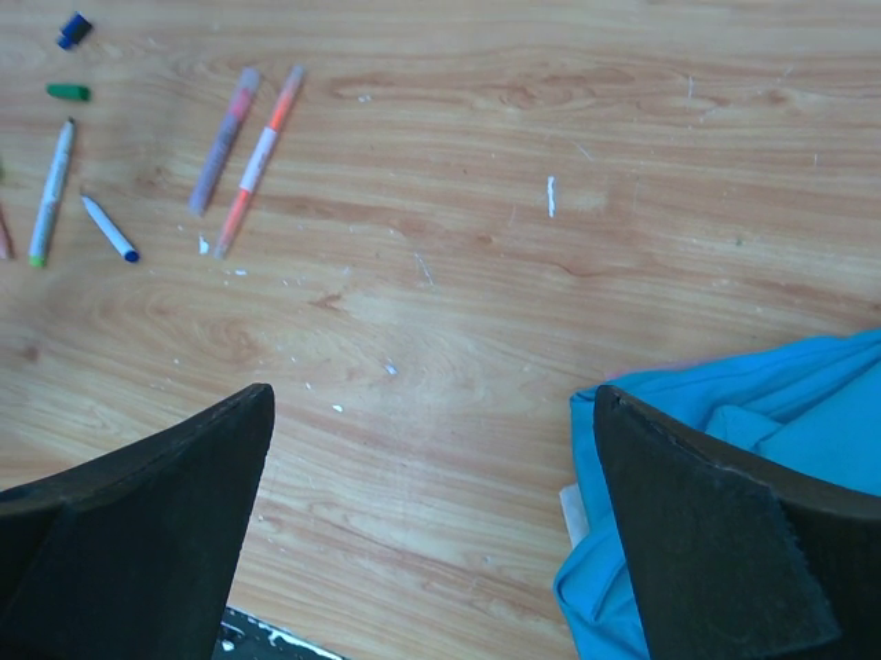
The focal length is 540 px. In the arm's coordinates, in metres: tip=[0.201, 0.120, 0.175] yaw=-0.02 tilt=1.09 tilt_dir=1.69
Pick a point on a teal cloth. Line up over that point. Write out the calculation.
Teal cloth: at (796, 404)
Spot straight below the gripper: (502, 419)
Error right in the picture ≈ 0.140 m
Error up in the picture ≈ 0.003 m
Picture right, in the arm's axes = (cos(yaw), sin(yaw)) = (cos(-0.02), sin(-0.02)) = (1.000, -0.020)
Picture up, in the arm's axes = (-sin(yaw), cos(yaw)) = (0.020, 1.000)
Move = error right × picture right + error up × picture up = 0.140 × (1.000, -0.020) + 0.003 × (0.020, 1.000) = (0.140, 0.000) m
Goal = tip + move = (0.201, 0.120) + (0.140, 0.000) = (0.341, 0.120) m
Length of the move = √(0.140² + 0.000²) = 0.140 m
Lined up before the move (within 0.02 m)? 0.140 ≥ 0.02, so no
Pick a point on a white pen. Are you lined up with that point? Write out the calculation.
White pen: at (52, 189)
Spot straight below the gripper: (502, 419)
Error right in the picture ≈ -0.370 m
Error up in the picture ≈ 0.193 m
Picture right, in the arm's axes = (cos(yaw), sin(yaw)) = (cos(-0.02), sin(-0.02)) = (1.000, -0.020)
Picture up, in the arm's axes = (-sin(yaw), cos(yaw)) = (0.020, 1.000)
Move = error right × picture right + error up × picture up = -0.370 × (1.000, -0.020) + 0.193 × (0.020, 1.000) = (-0.366, 0.200) m
Goal = tip + move = (0.201, 0.120) + (-0.366, 0.200) = (-0.165, 0.320) m
Length of the move = √((-0.366)² + 0.200²) = 0.417 m
Lined up (within 0.02 m)? 0.417 ≥ 0.02, so no
